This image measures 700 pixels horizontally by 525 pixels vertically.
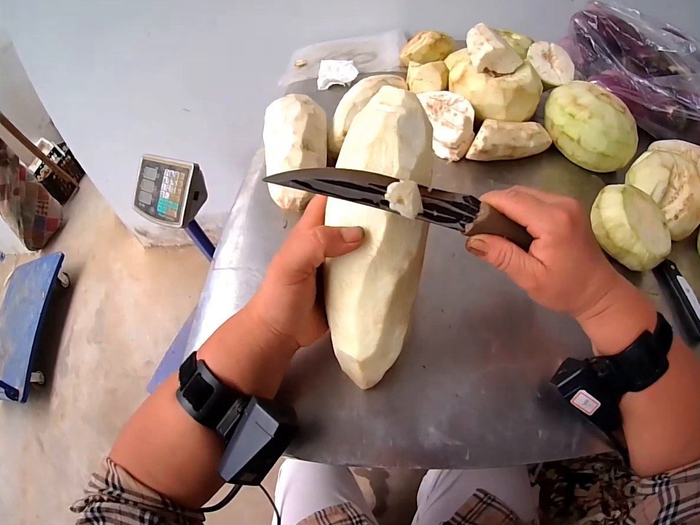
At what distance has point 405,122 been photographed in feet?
0.76

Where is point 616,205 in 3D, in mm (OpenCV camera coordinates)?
(266, -61, 286)

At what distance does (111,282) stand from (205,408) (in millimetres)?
1625

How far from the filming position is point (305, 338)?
10.16 inches

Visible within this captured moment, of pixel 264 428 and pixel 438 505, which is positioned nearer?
pixel 264 428

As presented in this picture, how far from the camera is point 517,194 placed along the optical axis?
22.1cm

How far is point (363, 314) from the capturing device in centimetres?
23.8

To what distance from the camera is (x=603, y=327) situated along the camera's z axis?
0.664ft

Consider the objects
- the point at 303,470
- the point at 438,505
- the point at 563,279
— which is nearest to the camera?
the point at 563,279

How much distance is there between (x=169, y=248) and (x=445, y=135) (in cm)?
146.6

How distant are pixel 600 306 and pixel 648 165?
0.871ft

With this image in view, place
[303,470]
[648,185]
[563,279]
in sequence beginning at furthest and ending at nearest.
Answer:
[303,470]
[648,185]
[563,279]

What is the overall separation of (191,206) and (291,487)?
0.60 m

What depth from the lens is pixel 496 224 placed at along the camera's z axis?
225mm

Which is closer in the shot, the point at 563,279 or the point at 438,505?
the point at 563,279

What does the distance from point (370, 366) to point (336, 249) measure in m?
0.09

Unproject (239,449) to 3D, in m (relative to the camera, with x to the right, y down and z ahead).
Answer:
(-0.076, 0.122, 0.207)

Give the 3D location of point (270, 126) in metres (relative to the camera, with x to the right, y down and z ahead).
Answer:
(-0.100, -0.166, 0.413)

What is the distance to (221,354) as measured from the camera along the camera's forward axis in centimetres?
23.4

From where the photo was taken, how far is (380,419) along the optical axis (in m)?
0.27

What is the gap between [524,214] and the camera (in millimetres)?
214

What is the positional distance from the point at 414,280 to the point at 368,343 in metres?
0.06

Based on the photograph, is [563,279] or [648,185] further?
[648,185]
